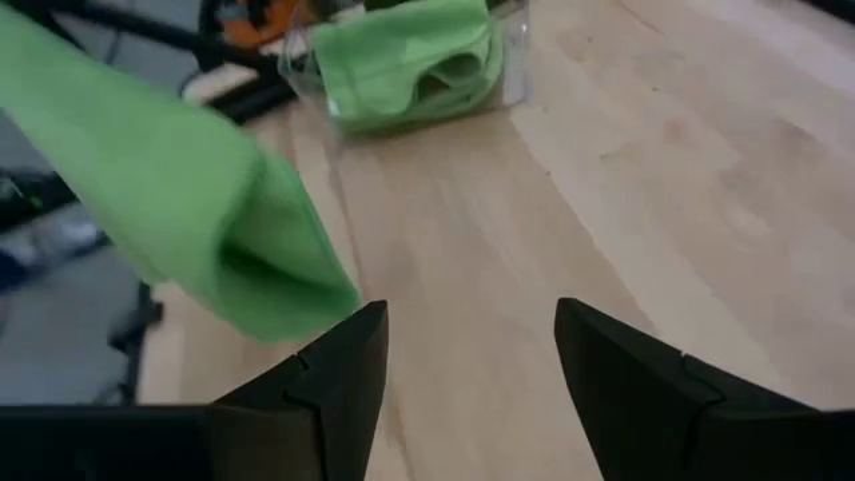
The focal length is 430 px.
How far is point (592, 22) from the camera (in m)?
0.494
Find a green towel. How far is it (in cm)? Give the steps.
Location: (410, 58)
Endpoints: (325, 86), (502, 40)
Span in the image = √((502 − 325)² + (86 − 40)²) = 183 px
Physical span ≈ 19.4 cm
Distance from the camera = focal length × physical span / span in the image = 430 × 19.4 / 183 = 45.6 cm
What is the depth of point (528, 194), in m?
0.384
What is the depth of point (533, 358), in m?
0.304
